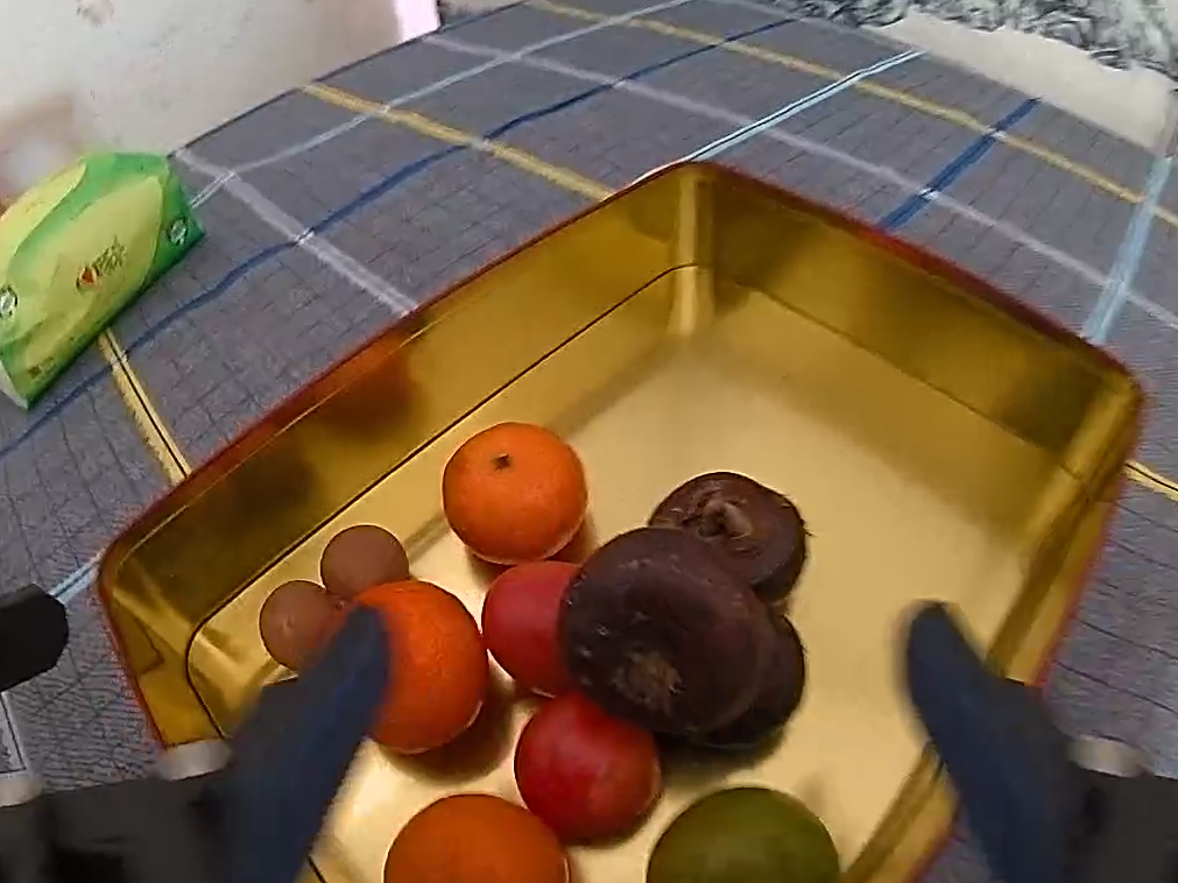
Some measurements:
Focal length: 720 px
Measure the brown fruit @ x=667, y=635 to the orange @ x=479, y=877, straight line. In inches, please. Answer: Approximately 2 inches
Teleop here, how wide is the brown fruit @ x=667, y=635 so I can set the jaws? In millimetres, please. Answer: Approximately 40 millimetres
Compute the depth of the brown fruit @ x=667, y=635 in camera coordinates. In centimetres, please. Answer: Approximately 12 centimetres
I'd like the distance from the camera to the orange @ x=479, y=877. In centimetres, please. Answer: Approximately 11 centimetres
